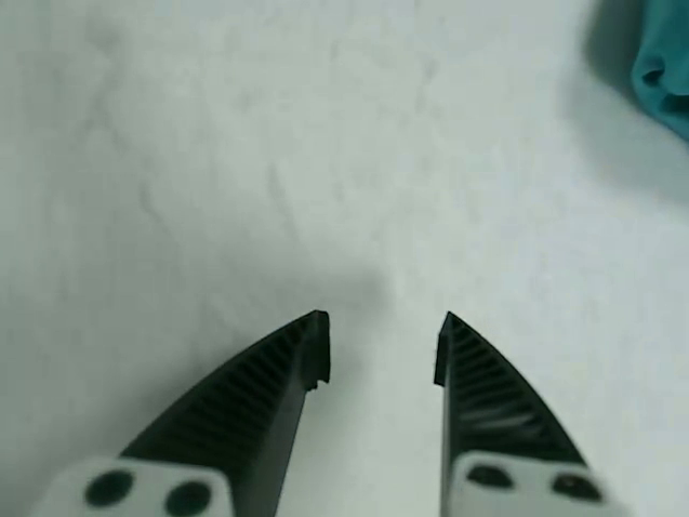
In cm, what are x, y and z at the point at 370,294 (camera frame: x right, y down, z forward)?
(0.8, 1.1, 15.1)

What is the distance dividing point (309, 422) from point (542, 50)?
0.149 m

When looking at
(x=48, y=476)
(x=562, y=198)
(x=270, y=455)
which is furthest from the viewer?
(x=562, y=198)

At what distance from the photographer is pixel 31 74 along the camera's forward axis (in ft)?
0.488

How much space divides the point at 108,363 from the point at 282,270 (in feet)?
0.179

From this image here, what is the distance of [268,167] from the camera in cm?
15.4

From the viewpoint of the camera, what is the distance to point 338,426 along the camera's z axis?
0.472 feet

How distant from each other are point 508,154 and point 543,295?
0.161 ft

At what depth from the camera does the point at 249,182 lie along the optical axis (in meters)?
0.152

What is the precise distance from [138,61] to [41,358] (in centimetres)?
9.3

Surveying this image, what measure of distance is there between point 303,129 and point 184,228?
4.9cm

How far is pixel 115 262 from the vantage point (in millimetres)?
143

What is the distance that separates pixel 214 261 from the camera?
5.79 inches

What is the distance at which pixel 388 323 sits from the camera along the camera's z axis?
0.151 m

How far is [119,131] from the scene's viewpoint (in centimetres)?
14.9

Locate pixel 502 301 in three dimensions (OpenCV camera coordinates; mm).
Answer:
(51, 14, 157)

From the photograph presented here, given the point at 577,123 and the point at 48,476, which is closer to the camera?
the point at 48,476

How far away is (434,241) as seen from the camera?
15.7cm

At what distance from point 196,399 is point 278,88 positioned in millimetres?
104

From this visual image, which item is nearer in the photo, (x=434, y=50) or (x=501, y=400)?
(x=501, y=400)

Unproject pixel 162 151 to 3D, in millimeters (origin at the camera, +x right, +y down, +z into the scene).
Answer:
(-55, -32, 150)

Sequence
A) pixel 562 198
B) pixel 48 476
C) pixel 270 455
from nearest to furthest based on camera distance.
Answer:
1. pixel 270 455
2. pixel 48 476
3. pixel 562 198
